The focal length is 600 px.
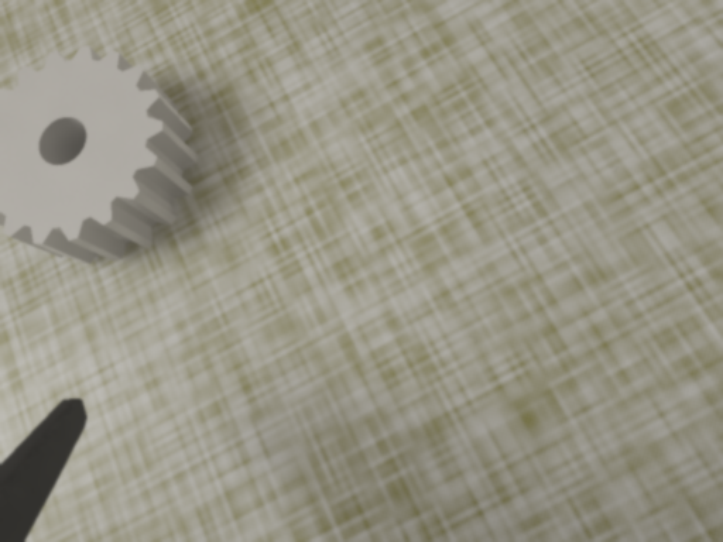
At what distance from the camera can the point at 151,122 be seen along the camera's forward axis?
0.118m

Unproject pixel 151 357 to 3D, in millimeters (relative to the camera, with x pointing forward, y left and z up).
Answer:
(122, 43, -18)

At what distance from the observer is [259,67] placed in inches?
5.32

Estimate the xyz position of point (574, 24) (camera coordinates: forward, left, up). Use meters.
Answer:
(0.124, -0.044, 0.051)

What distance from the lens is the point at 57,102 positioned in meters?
0.123

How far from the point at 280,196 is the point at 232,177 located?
12 mm

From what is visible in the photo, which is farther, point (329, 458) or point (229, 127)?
point (229, 127)

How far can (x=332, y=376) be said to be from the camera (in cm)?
11.5

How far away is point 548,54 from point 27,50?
0.123 metres

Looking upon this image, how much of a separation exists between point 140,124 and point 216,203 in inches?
0.85

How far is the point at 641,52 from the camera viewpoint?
120 millimetres

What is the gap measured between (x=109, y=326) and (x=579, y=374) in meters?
0.093

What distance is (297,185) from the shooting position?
0.126m

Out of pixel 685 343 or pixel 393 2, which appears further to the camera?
pixel 393 2

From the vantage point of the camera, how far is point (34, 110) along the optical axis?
0.124 m

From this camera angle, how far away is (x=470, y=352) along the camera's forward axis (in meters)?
0.112

